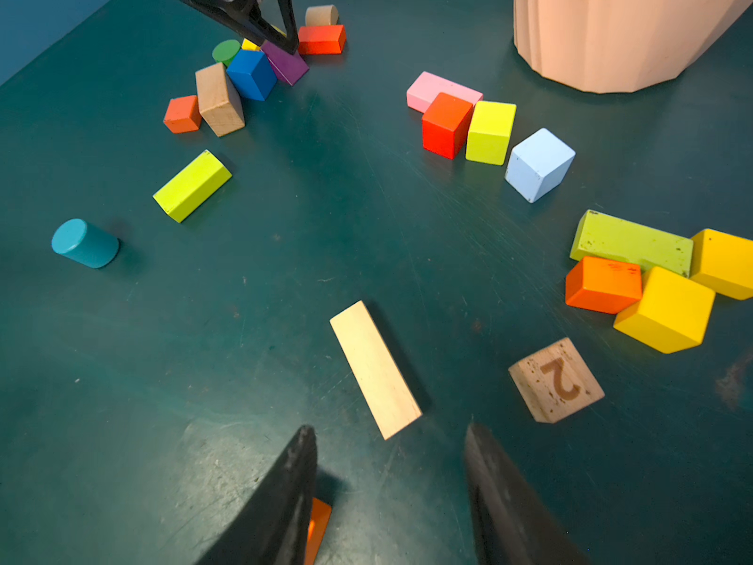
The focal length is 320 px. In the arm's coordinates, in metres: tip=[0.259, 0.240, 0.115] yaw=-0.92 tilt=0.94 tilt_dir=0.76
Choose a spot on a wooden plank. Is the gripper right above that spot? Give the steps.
Wooden plank: pixel (385, 391)
Going straight down, the gripper lands at: (410, 442)
Error right in the image ≈ -0.013 m
Error up in the image ≈ 0.025 m
Image right, in the arm's axes = (cos(yaw), sin(yaw)) = (cos(-0.92), sin(-0.92)) = (0.606, -0.796)
Image up, in the arm's axes = (-sin(yaw), cos(yaw)) = (0.796, 0.606)
Move = error right · image right + error up · image up = -0.013 · (0.606, -0.796) + 0.025 · (0.796, 0.606) = (0.012, 0.025) m
Target = tip + move = (0.259, 0.240) + (0.012, 0.025) = (0.271, 0.265) m
Length of the move = √(0.012² + 0.025²) = 0.028 m
Lined up (within 0.02 m)? 0.028 ≥ 0.02, so no
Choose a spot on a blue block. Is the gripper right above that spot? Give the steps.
Blue block: pixel (542, 157)
Going straight down, the gripper lands at: (410, 442)
Error right in the image ≈ 0.097 m
Error up in the image ≈ 0.165 m
Image right, in the arm's axes = (cos(yaw), sin(yaw)) = (cos(-0.92), sin(-0.92)) = (0.606, -0.796)
Image up, in the arm's axes = (-sin(yaw), cos(yaw)) = (0.796, 0.606)
Move = error right · image right + error up · image up = 0.097 · (0.606, -0.796) + 0.165 · (0.796, 0.606) = (0.190, 0.023) m
Target = tip + move = (0.259, 0.240) + (0.190, 0.023) = (0.449, 0.263) m
Length of the move = √(0.190² + 0.023²) = 0.191 m
Lined up (within 0.02 m)? 0.191 ≥ 0.02, so no
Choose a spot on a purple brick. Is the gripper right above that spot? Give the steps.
Purple brick: pixel (288, 65)
Going straight down, the gripper lands at: (410, 442)
Error right in the image ≈ -0.117 m
Error up in the image ≈ 0.319 m
Image right, in the arm's axes = (cos(yaw), sin(yaw)) = (cos(-0.92), sin(-0.92)) = (0.606, -0.796)
Image up, in the arm's axes = (-sin(yaw), cos(yaw)) = (0.796, 0.606)
Move = error right · image right + error up · image up = -0.117 · (0.606, -0.796) + 0.319 · (0.796, 0.606) = (0.183, 0.286) m
Target = tip + move = (0.259, 0.240) + (0.183, 0.286) = (0.442, 0.526) m
Length of the move = √(0.183² + 0.286²) = 0.340 m
Lined up (within 0.02 m)? 0.340 ≥ 0.02, so no
